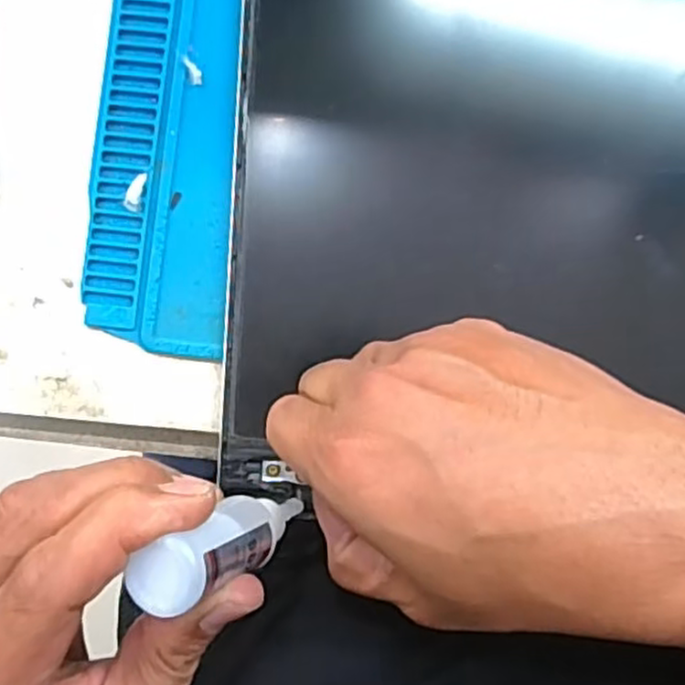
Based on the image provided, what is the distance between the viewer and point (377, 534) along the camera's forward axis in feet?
0.671

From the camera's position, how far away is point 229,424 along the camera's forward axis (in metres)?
0.283

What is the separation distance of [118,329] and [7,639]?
0.140 meters

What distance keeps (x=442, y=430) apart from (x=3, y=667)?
0.428 ft

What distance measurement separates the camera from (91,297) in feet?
0.956

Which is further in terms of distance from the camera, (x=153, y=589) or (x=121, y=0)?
(x=121, y=0)

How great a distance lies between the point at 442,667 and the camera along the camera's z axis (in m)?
0.280

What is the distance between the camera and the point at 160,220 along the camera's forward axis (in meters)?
0.292

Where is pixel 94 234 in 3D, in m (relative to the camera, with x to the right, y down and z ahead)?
(-0.103, -0.044, 0.292)

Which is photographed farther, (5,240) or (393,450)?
(5,240)

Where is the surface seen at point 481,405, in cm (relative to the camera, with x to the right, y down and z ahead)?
(3.8, 1.8, 20.8)

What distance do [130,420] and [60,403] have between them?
3.0 centimetres

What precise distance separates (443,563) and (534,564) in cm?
2.4

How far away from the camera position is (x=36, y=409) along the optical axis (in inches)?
11.42

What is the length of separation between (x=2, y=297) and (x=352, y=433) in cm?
17.3

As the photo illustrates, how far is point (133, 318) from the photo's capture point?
291 millimetres

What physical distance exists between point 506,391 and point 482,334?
25mm

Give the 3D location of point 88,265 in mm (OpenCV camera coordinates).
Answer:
(-106, -31, 291)

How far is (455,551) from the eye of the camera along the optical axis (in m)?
0.198

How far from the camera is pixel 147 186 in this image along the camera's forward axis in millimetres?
293
